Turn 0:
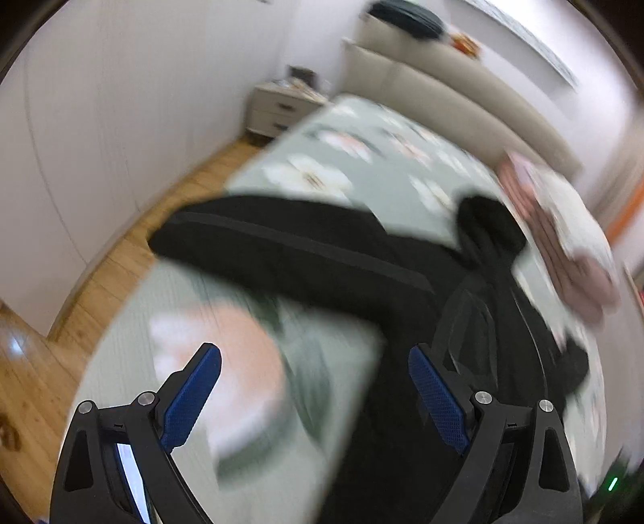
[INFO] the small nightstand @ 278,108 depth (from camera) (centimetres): 130.1
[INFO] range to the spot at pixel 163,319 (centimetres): 26.3
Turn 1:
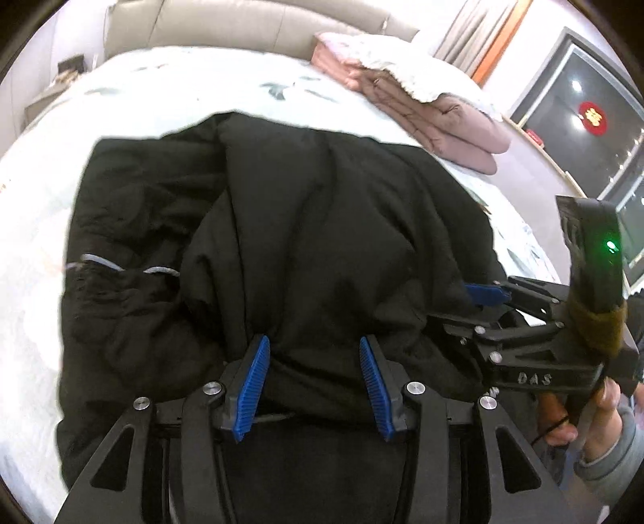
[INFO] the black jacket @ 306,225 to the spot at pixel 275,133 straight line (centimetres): 7.3
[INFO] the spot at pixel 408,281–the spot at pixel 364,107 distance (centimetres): 81.4
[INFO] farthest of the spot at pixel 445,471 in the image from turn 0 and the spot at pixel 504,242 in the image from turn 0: spot at pixel 504,242 in the image from turn 0
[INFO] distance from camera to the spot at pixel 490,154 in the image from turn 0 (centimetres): 119.3
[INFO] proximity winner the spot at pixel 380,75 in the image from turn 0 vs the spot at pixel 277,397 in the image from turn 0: spot at pixel 277,397 in the image from turn 0
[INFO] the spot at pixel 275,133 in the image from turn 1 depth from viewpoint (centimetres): 14.1
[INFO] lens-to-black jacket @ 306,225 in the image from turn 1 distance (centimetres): 12.4
